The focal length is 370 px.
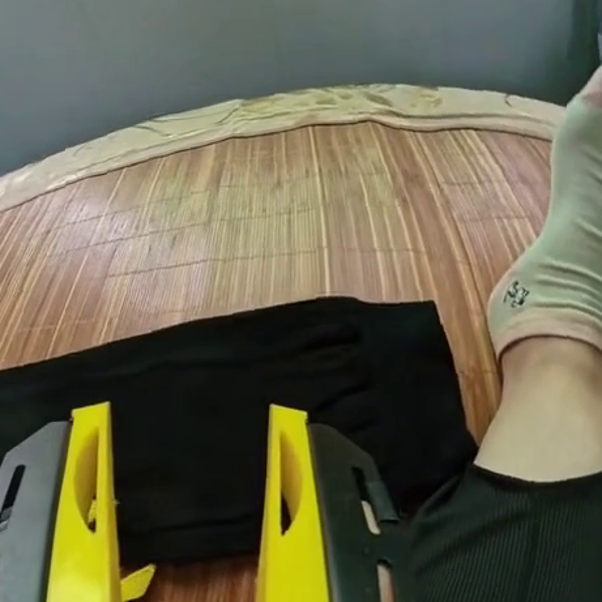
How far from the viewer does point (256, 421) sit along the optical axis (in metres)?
0.29

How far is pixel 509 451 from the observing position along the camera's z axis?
0.23m

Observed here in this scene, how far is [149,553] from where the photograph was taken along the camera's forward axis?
0.722 ft

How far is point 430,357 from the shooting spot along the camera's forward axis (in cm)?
32.5

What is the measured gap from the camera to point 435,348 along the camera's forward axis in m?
0.33

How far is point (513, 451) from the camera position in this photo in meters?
0.22

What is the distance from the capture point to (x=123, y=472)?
26.3cm
